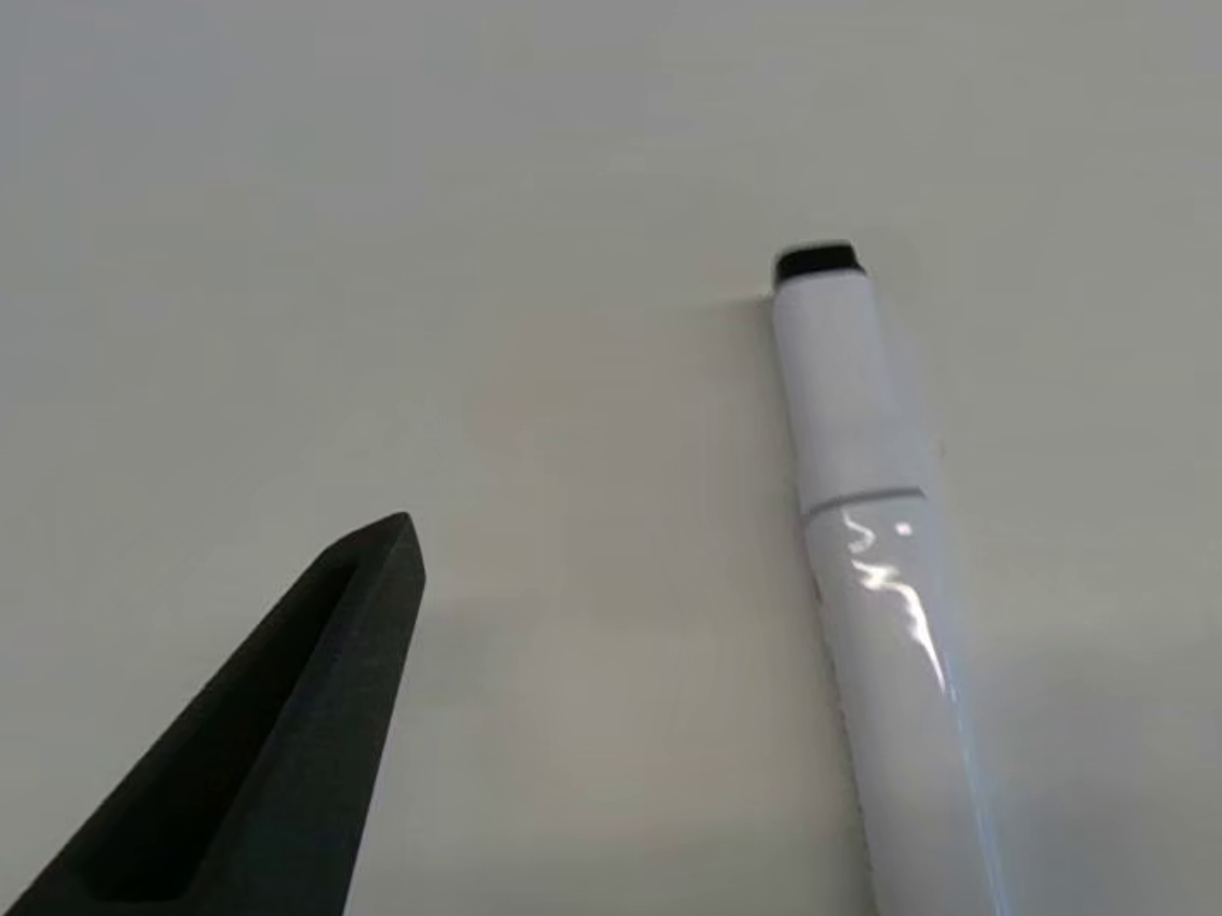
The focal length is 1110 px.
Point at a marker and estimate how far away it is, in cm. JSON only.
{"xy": [872, 533], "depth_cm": 14.8}
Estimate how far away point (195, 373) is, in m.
0.16
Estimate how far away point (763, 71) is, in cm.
17.6
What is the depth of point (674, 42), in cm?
17.6
